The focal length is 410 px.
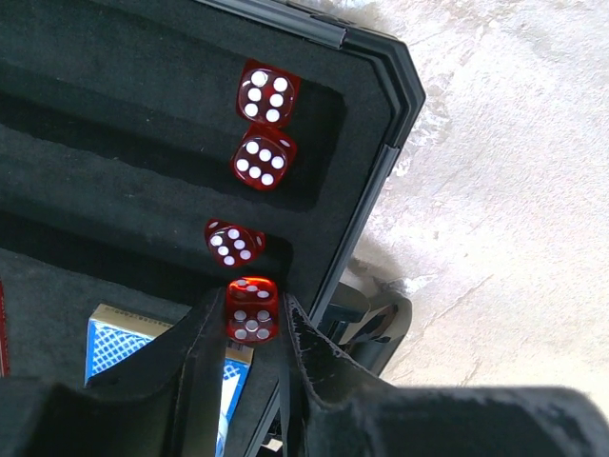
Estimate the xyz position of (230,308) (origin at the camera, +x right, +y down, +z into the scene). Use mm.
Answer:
(-24, 26, 133)

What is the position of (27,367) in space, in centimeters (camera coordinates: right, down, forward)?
(-12.8, 6.4, 17.8)

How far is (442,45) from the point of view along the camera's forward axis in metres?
0.16

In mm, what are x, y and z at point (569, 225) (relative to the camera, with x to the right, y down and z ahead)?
(119, -1, 193)

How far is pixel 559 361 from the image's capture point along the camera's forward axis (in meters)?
0.23

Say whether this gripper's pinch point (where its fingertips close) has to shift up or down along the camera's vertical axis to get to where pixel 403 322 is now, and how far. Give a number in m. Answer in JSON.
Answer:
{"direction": "down", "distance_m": 0.020}

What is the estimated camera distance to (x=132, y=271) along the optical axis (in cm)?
16.0

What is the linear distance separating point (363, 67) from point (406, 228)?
0.326 ft

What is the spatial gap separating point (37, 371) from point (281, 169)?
0.15 metres

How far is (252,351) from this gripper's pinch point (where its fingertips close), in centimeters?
3.0

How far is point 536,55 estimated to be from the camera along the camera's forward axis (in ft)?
0.52

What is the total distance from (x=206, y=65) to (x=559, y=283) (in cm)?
19.1

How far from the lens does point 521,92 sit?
16.6 cm

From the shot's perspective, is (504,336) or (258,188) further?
(504,336)

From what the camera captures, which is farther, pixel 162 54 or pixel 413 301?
pixel 413 301

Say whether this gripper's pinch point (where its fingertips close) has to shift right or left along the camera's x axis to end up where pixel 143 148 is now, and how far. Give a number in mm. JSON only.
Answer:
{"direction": "left", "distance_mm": 38}

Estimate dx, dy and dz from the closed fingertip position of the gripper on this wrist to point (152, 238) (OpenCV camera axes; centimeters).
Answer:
(-4.4, -2.1, 1.9)

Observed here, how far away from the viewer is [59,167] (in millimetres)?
129

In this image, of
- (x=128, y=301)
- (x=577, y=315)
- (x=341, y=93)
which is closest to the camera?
(x=341, y=93)

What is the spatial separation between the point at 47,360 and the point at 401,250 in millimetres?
172

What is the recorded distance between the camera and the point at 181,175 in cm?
13.3

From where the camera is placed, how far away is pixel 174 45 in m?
0.13

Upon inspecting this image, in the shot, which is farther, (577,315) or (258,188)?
(577,315)

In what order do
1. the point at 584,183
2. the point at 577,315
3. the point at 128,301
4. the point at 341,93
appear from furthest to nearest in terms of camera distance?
1. the point at 577,315
2. the point at 584,183
3. the point at 128,301
4. the point at 341,93

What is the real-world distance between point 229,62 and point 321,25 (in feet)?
0.12

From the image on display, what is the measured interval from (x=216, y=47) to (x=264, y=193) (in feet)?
0.16

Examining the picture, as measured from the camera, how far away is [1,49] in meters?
0.13
